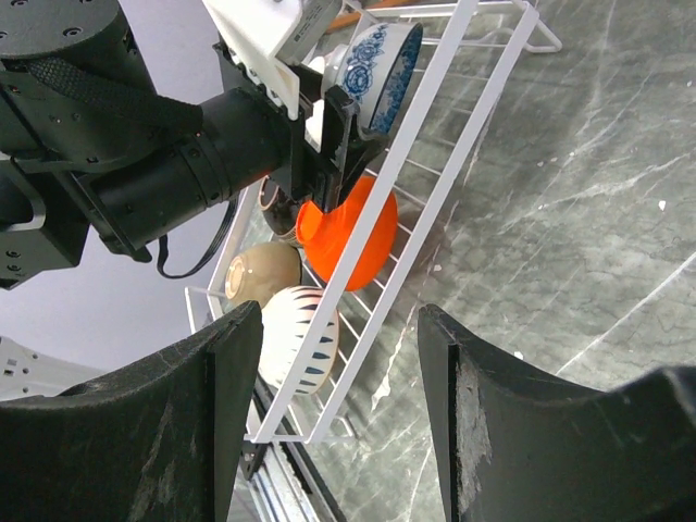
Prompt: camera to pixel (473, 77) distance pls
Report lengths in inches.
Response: Maybe 15.9 inches.

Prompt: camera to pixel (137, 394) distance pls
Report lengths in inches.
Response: Maybe 2.5 inches.

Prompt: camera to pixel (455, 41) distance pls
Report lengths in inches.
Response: Maybe 11.1 inches.

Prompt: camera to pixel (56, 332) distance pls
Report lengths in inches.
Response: Maybe 29.5 inches.

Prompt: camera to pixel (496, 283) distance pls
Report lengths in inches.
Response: Maybe 13.0 inches.

